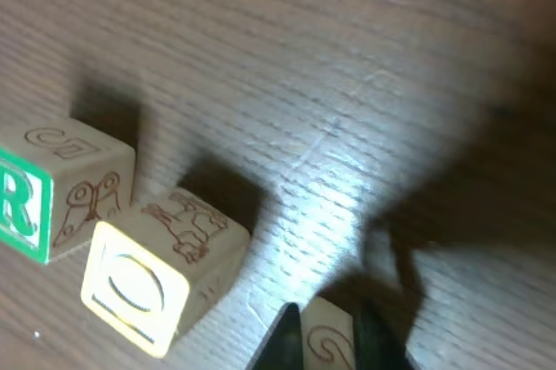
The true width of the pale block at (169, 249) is 37 millimeters.
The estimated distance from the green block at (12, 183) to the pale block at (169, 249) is 49 millimeters.
